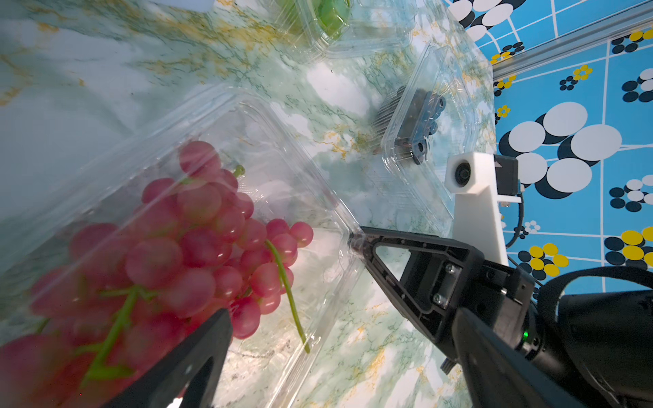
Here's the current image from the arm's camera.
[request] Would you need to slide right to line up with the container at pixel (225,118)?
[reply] No
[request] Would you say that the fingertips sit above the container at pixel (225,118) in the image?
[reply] No
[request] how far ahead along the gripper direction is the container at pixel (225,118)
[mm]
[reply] 109 mm
